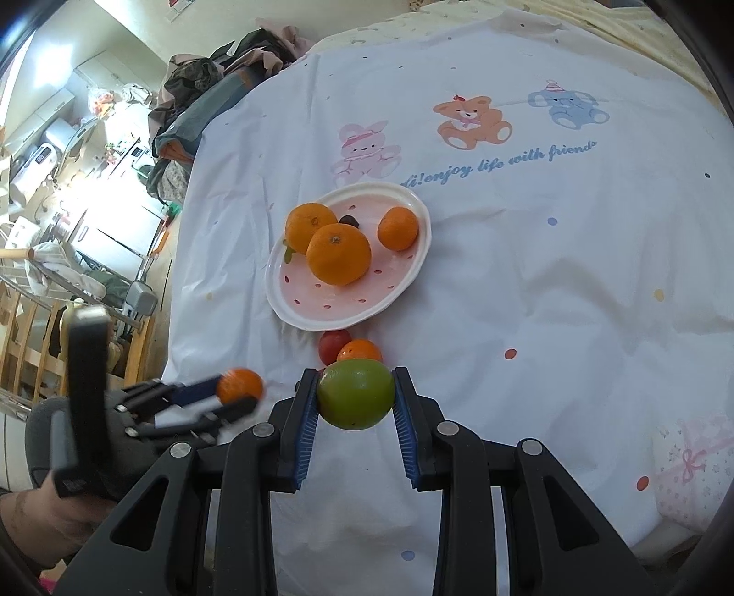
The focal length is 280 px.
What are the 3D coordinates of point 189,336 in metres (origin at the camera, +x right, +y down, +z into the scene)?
(-0.236, 0.045, 0.352)

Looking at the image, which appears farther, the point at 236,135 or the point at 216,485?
the point at 236,135

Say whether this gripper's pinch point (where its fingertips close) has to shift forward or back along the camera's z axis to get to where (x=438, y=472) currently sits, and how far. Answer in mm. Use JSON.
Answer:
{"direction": "back", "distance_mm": 67}

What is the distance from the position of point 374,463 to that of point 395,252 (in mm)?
202

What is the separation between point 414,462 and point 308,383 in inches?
2.03

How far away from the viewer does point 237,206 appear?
441 mm

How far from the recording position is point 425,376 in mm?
215

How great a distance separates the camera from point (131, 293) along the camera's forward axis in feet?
5.124

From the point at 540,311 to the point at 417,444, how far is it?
0.184 metres

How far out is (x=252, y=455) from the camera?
0.064 metres

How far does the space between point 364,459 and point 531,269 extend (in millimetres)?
210

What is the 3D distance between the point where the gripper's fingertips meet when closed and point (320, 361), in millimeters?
147

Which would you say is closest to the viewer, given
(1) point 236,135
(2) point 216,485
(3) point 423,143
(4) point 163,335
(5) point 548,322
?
(2) point 216,485

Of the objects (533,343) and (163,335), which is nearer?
(533,343)

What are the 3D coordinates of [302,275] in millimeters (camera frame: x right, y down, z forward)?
(-63, -34, 331)

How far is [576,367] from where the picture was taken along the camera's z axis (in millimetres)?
159

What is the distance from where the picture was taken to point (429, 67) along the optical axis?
0.401m

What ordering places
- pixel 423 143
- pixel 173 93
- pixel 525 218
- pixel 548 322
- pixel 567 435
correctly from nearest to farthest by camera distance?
1. pixel 567 435
2. pixel 548 322
3. pixel 525 218
4. pixel 423 143
5. pixel 173 93

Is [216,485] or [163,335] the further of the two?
[163,335]

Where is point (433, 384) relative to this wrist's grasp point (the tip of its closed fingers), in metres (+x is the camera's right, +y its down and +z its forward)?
(0.059, 0.026, 0.079)

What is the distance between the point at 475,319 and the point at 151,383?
11.27 inches

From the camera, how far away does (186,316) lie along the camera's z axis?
368mm

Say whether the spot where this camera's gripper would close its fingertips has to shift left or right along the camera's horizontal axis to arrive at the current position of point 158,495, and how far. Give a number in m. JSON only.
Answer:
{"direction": "left", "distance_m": 0.051}

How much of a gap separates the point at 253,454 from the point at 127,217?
9.262 ft

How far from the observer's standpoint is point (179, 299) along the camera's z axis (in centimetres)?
40.9

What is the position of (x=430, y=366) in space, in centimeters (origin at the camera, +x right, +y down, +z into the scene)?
(6.0, 4.9, 21.7)

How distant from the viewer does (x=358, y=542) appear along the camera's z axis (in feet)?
0.518
